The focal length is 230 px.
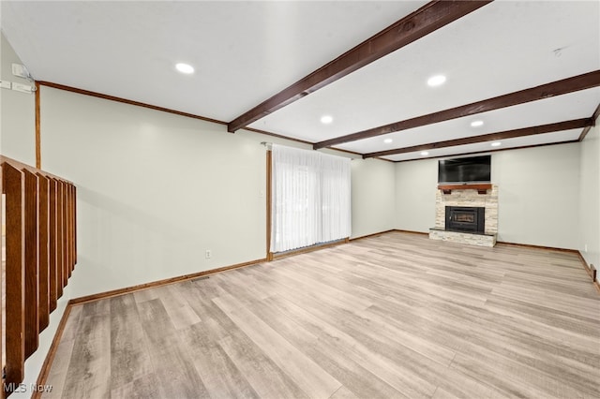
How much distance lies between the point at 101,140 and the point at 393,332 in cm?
389

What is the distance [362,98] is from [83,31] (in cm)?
267

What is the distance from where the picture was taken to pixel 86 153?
2.68m

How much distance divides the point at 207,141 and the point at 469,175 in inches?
258

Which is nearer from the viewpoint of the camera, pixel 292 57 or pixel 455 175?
pixel 292 57

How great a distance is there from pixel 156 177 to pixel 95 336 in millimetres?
1906

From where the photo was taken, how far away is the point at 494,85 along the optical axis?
2.53 meters

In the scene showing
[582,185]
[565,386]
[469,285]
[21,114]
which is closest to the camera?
[565,386]

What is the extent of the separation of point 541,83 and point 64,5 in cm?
431

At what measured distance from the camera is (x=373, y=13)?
154cm

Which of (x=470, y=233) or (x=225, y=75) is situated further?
(x=470, y=233)

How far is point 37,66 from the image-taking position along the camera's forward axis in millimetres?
2150

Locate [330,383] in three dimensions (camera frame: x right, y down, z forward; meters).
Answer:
(0.21, 1.26, 1.56)

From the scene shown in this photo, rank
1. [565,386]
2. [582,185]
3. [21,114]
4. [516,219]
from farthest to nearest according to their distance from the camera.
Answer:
[516,219], [582,185], [21,114], [565,386]

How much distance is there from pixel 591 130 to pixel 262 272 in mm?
5936

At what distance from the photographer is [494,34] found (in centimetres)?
170

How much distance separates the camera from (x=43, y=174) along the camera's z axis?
149 centimetres

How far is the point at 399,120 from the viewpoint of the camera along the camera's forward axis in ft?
12.3

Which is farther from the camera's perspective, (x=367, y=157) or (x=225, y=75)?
(x=367, y=157)

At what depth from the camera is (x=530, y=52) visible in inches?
76.4

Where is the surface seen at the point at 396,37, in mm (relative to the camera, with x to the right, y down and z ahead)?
(686, -1154, 1619)

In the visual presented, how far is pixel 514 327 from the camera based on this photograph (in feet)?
7.16

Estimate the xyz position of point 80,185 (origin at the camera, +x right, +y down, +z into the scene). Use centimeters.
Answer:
(-257, -16, 265)
